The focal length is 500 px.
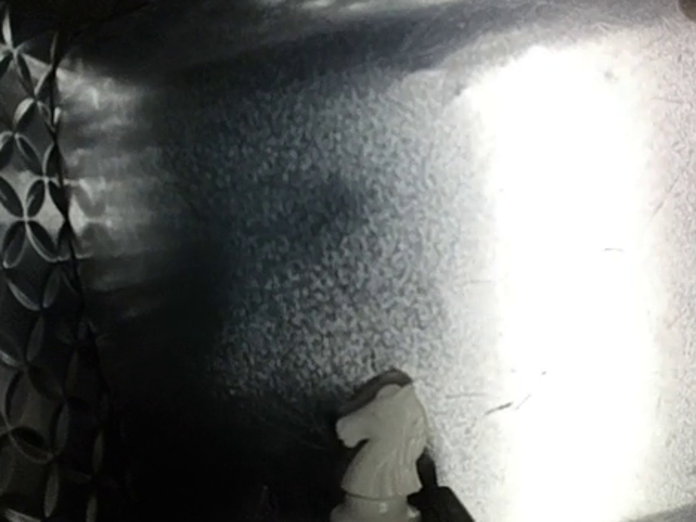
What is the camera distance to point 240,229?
0.313ft

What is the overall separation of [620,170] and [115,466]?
123 millimetres

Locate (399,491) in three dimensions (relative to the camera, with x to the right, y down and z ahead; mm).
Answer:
(10, 45, 90)

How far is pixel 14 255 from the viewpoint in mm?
77

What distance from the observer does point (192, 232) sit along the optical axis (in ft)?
0.315

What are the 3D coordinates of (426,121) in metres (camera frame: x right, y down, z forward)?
(0.015, -0.027, 0.092)

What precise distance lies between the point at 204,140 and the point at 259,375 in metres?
0.048

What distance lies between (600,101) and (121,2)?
3.96 inches

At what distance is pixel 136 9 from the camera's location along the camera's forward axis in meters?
0.092

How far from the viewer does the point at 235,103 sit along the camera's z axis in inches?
3.68

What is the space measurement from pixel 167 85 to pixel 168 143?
12 mm

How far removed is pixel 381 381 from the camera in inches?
3.79

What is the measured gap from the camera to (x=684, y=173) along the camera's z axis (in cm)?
9.0

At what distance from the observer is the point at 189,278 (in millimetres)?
97

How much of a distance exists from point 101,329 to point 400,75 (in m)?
0.081

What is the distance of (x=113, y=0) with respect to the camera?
3.34 inches

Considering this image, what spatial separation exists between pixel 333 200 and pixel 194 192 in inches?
1.10

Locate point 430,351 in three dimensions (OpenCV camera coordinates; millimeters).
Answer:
(16, 18, 96)
